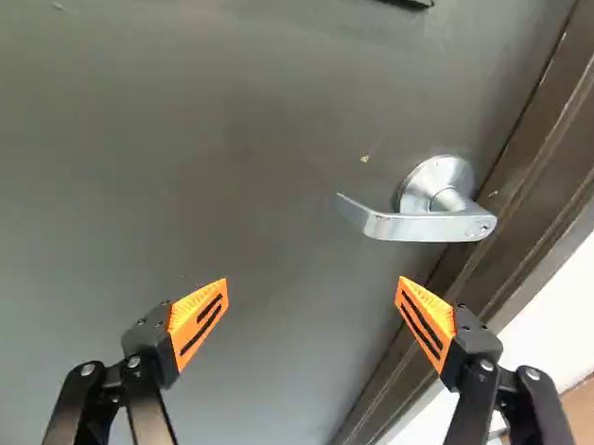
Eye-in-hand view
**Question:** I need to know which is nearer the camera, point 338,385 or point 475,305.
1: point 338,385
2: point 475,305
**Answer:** 2: point 475,305

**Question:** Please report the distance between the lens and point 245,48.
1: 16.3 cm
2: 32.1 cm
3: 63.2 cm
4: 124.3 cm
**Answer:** 1: 16.3 cm

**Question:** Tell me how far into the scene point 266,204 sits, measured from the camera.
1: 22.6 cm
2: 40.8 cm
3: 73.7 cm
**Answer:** 1: 22.6 cm

